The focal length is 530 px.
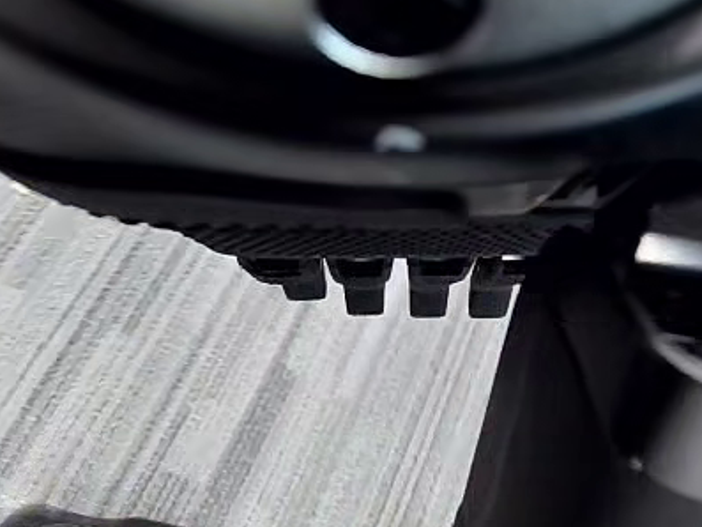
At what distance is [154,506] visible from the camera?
0.527 m

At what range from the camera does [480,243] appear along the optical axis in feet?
0.234

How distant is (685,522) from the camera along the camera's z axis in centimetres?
3.7

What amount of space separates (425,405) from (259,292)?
9.10 inches

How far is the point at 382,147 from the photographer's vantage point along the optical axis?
5.0cm

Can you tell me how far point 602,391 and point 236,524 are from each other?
1.893 ft

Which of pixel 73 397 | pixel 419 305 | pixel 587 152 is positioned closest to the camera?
pixel 587 152

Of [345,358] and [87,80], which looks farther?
[345,358]

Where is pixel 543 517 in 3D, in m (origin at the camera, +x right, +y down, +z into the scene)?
(0.019, 0.025, 0.047)

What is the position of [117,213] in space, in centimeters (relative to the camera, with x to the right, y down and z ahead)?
(-2.7, -0.6, 6.6)

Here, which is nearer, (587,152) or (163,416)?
(587,152)

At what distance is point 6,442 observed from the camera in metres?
0.516

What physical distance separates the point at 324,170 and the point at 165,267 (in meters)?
0.554

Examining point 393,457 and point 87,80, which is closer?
point 87,80

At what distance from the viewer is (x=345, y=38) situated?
4.7cm

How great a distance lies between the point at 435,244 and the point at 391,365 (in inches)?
21.39

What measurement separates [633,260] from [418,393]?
580 mm

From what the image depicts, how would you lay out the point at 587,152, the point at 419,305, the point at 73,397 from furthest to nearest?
the point at 73,397 > the point at 419,305 > the point at 587,152

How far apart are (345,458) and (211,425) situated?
0.487 feet

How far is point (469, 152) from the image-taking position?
49 millimetres

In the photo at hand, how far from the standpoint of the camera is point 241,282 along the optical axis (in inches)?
23.07

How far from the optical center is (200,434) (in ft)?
1.800

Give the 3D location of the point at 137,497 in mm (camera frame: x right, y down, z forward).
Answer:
(-212, 234, 526)
